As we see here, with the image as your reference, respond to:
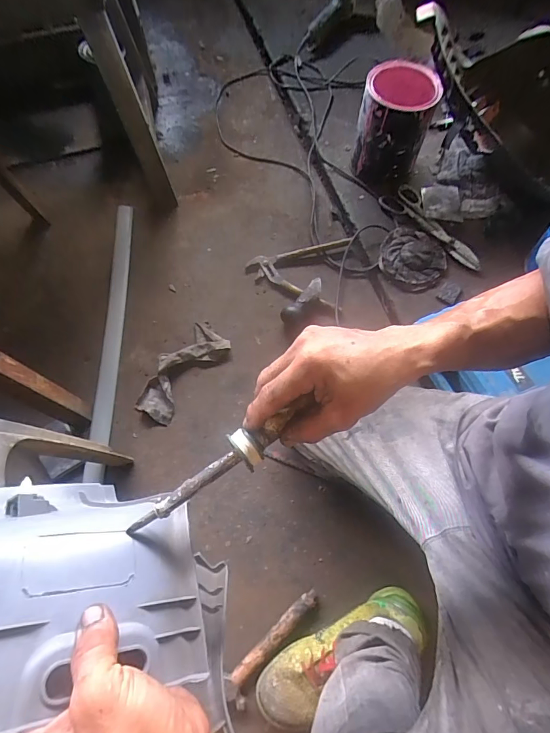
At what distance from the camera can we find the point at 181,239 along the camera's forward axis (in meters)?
0.94

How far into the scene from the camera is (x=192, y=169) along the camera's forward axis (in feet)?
3.39

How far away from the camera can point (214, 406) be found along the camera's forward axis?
31.32 inches

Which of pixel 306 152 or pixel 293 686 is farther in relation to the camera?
pixel 306 152

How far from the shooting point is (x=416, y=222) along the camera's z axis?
0.92 m

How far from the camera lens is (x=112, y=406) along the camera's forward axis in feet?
2.62

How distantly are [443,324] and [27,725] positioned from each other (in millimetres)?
371

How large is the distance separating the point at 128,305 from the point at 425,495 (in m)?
0.70

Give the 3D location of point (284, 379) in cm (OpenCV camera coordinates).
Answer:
(0.7, 1.0, 29.3)

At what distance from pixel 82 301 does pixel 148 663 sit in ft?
2.64

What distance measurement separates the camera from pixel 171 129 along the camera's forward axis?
3.559 feet

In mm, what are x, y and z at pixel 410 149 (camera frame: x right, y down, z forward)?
(297, -474, 880)

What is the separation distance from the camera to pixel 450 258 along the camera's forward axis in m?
0.90

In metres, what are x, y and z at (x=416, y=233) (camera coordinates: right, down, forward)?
(0.318, -0.300, 0.908)

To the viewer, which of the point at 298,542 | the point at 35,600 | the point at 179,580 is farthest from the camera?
the point at 298,542

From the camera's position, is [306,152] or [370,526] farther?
[306,152]

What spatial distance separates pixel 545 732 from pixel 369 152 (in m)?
0.98

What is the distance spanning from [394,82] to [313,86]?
1.239 ft

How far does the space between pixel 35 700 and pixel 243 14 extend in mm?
1533

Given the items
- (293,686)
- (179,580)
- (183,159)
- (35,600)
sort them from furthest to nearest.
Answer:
(183,159) → (293,686) → (179,580) → (35,600)

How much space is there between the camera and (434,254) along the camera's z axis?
2.933 feet

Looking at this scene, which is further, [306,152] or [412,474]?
[306,152]

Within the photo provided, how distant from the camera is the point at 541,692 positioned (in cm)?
32.3
